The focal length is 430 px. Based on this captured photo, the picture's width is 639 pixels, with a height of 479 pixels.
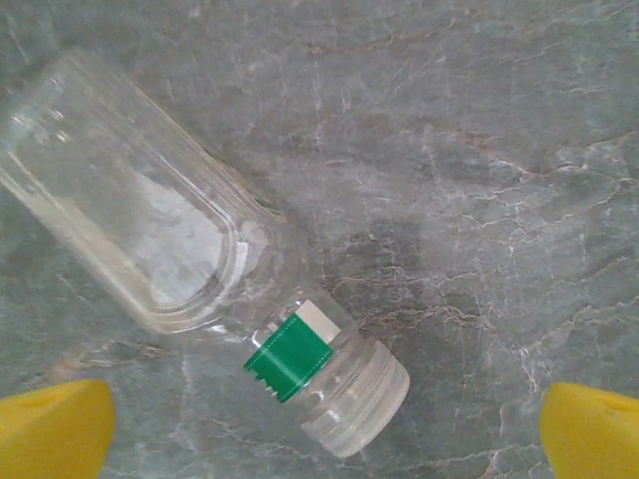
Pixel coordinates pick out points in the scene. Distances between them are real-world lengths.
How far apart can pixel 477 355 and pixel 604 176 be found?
0.290 feet

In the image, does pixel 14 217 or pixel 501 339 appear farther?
pixel 14 217

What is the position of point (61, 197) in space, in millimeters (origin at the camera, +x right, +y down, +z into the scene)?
(-88, -14, 146)

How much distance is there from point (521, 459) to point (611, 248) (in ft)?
0.303

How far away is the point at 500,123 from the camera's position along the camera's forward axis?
176 mm

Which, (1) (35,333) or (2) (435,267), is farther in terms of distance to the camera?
(1) (35,333)

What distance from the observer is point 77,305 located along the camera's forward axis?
20.2cm

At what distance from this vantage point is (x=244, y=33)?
19.2 centimetres

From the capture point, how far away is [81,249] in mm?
147

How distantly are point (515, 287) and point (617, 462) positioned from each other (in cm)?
10.9

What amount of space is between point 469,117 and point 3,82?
219mm

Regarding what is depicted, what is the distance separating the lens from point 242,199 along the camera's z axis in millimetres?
154

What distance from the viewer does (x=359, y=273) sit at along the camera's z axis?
0.601ft

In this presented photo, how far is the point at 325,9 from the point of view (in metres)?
0.187

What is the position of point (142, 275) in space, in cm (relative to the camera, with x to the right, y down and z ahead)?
(-5.8, 1.2, 14.1)

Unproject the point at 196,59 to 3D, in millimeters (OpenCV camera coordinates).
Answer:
(-56, -82, 195)

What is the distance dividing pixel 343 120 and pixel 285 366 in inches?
4.14

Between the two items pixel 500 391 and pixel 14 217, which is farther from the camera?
pixel 14 217

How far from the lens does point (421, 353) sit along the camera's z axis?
0.587ft

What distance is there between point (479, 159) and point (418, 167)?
0.98 inches

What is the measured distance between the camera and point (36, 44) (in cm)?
20.7
